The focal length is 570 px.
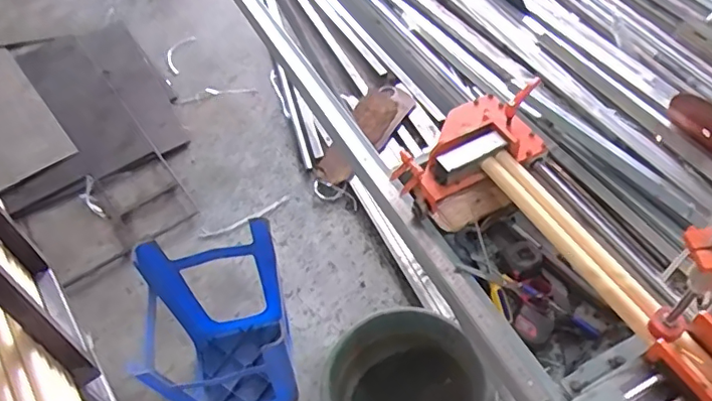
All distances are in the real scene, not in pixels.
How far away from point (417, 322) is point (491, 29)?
149.1 cm

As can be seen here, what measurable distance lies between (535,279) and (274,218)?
1.122m

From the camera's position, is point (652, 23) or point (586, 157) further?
point (652, 23)

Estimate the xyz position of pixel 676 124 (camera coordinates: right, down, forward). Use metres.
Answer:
(1.028, -0.244, 1.829)

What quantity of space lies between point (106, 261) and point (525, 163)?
4.500 ft

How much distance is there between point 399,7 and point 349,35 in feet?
0.901

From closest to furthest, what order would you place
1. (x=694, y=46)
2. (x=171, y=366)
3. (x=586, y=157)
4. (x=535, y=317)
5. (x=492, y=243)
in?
(x=535, y=317) < (x=492, y=243) < (x=171, y=366) < (x=586, y=157) < (x=694, y=46)

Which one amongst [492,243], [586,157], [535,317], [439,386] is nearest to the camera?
[535,317]

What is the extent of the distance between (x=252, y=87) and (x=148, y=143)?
485 millimetres

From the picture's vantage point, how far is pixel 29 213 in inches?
81.18

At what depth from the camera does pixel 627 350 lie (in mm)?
827

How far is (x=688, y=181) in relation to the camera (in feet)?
5.649

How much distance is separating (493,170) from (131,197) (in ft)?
5.082

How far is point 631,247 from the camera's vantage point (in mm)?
1754

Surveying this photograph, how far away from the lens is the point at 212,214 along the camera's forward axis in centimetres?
190.2

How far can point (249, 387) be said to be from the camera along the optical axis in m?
1.535

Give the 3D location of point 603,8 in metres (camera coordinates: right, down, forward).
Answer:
(1.034, -0.799, 2.378)

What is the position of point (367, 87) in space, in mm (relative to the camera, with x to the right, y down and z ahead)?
(47, -460, 2316)

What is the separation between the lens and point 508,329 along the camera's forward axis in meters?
0.902

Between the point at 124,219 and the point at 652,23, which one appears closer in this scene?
the point at 124,219

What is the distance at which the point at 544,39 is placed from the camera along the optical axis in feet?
7.468

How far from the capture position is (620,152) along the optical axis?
73.39 inches
